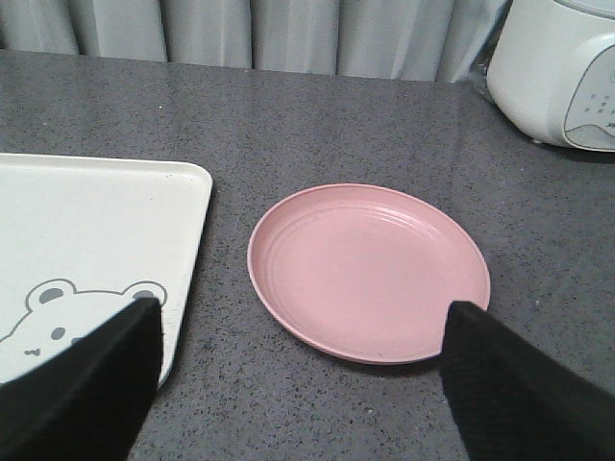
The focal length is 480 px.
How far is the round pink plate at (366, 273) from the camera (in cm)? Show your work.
True size ≈ 19.2 cm
Opposite edges: (249, 244), (487, 304)
Apparent size = √((487 − 249)² + (304 − 244)²) = 245 px
Distance from the camera = focal length × true size ÷ apparent size = 480 × 19.2 ÷ 245 = 37.6 cm
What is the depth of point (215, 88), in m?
0.666
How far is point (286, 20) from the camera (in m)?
0.696
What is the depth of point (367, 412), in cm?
32.1
